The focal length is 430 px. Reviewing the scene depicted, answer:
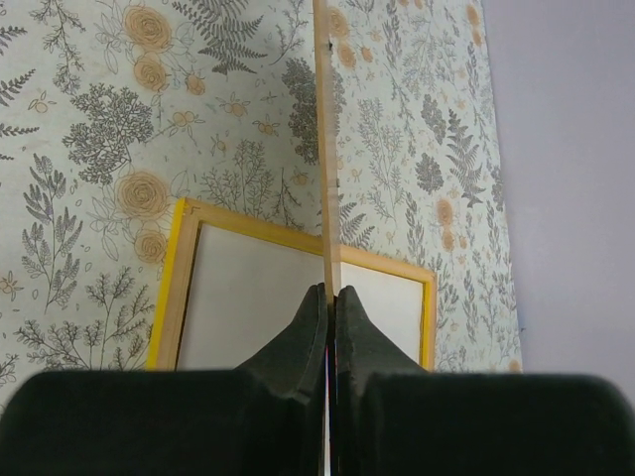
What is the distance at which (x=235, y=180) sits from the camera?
1.328 feet

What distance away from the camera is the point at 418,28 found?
0.627 metres

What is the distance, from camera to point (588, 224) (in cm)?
62.3

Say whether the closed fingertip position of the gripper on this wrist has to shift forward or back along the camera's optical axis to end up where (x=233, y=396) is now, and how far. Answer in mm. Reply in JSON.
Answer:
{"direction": "back", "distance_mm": 116}

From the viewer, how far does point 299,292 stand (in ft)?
1.411

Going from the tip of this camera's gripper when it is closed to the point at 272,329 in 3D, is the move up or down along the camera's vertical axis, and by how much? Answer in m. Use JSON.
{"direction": "down", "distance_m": 0.067}

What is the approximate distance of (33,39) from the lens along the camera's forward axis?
318 millimetres

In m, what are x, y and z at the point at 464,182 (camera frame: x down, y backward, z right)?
(-0.085, -0.652, 0.227)

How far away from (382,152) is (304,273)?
20.1 centimetres

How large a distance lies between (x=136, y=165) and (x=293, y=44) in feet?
0.750

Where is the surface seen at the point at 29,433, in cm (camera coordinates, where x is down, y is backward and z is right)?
(1.4, -3.2, -2.1)

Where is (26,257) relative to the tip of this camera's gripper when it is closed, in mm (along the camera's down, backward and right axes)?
(-7, -148, -203)

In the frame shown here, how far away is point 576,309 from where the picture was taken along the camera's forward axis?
24.97 inches

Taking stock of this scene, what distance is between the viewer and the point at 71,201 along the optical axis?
31.9 centimetres

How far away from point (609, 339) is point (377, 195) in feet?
1.344

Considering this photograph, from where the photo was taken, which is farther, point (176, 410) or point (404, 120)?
point (404, 120)

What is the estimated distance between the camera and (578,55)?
0.636 m

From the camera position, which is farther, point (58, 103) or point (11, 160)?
point (58, 103)

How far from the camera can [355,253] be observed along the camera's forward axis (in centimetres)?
46.9

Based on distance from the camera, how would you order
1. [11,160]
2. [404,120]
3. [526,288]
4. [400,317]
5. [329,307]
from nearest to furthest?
[329,307], [11,160], [400,317], [404,120], [526,288]

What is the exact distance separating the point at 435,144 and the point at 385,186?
13.6 centimetres

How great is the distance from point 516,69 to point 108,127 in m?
0.659

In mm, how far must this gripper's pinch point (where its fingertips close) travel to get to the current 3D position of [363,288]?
339

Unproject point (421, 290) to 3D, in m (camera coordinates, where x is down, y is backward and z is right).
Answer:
(0.067, -0.544, 0.133)

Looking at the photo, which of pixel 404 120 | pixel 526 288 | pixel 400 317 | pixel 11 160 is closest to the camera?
pixel 11 160

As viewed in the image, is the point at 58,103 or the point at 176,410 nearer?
the point at 176,410

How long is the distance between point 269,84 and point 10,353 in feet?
1.052
